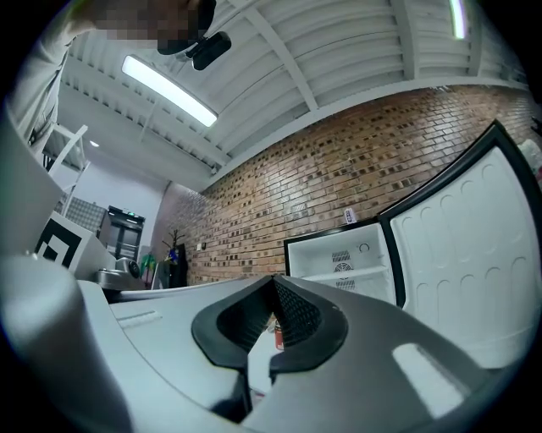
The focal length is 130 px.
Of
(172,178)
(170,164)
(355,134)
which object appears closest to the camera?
(355,134)

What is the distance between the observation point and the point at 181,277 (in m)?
1.59

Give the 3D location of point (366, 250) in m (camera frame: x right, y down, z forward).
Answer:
(0.450, 0.172, 0.518)

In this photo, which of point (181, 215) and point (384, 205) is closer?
point (384, 205)

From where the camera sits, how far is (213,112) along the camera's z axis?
41.75 inches

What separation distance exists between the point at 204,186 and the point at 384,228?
2664 mm

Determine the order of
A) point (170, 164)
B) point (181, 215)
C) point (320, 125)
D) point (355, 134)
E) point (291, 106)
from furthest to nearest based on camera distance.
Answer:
point (181, 215)
point (170, 164)
point (291, 106)
point (320, 125)
point (355, 134)

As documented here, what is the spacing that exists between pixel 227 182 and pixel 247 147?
0.66 m

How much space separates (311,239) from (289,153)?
1059mm

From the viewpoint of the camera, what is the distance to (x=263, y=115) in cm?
153.7

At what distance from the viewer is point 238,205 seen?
145.2 cm

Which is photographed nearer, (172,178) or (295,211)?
(295,211)

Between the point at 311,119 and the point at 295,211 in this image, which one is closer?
the point at 295,211

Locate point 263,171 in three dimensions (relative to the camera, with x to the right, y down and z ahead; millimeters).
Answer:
(-97, -496, 1389)

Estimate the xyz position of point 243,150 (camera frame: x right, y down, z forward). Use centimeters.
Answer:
(-47.4, -105.4, 192.9)

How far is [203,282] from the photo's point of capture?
54.88 inches

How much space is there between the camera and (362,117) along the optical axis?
34.40 inches

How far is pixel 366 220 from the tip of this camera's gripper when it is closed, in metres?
0.45

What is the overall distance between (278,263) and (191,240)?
172.6 cm

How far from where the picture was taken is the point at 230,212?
149.9 cm

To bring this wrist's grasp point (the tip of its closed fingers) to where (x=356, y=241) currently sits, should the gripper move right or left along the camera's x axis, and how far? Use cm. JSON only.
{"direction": "right", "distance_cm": 40.7}

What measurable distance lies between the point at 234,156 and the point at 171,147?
115.6cm

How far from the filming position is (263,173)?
1.38m

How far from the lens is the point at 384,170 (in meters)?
0.68

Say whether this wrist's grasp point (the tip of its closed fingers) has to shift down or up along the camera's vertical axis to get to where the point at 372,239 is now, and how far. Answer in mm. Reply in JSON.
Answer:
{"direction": "down", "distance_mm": 62}

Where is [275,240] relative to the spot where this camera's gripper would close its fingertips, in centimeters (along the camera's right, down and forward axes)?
(3.3, 15.4, 90.8)

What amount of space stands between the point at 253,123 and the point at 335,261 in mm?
2010
